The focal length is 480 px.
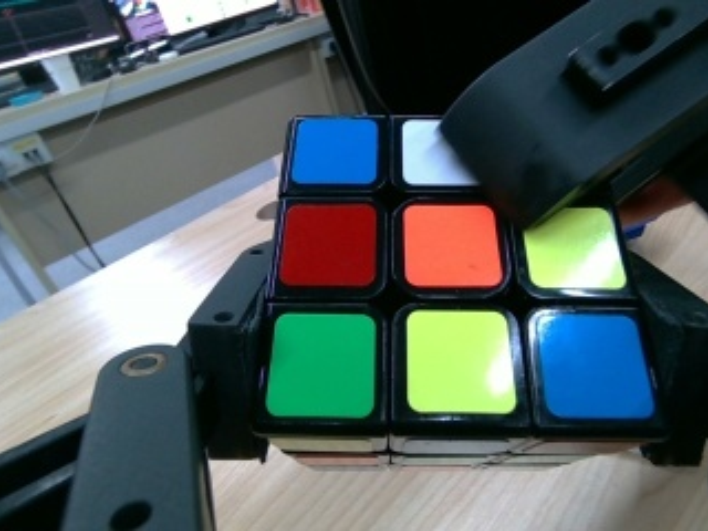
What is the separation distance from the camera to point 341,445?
74 mm

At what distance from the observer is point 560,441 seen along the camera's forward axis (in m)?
0.066

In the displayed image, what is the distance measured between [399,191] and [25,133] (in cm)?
155.0

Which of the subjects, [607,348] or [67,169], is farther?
[67,169]

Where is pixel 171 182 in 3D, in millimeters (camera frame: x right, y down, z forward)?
(-591, -271, 1602)

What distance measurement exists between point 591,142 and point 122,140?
1.618m

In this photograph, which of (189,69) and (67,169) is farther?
(189,69)

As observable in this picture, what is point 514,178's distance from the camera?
84mm

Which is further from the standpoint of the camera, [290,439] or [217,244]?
[217,244]

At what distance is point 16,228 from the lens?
4.451 ft

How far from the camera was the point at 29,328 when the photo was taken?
410 mm

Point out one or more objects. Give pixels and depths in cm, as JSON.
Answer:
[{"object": "puzzle cube", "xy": [454, 290], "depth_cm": 7.4}]

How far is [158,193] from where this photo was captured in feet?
5.193

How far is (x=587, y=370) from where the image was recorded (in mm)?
67

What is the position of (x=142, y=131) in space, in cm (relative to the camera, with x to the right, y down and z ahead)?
(-64.3, -41.0, 150.6)

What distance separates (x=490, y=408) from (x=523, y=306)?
0.056 feet

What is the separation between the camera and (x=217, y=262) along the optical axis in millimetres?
426

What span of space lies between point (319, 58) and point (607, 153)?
6.303 ft
